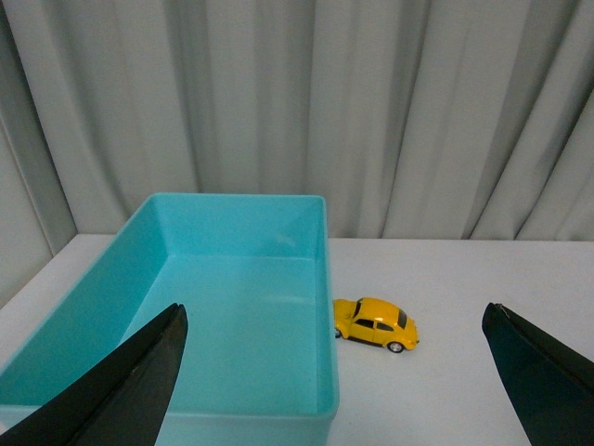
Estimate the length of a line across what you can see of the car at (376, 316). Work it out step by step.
Actual span ≈ 4.8 cm
Edges: (370, 343), (381, 300)
Apparent span = sqrt((381 - 370)^2 + (343 - 300)^2) = 44 px
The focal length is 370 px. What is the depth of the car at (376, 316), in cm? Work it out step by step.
Depth = focal length * actual span / apparent span = 370 * 4.8 / 44 = 40.4 cm
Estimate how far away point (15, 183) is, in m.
0.479
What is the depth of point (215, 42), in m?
0.437
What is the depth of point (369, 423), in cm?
34.3
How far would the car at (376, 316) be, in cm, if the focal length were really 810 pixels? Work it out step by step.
Depth = focal length * actual span / apparent span = 810 * 4.8 / 44 = 88.4 cm
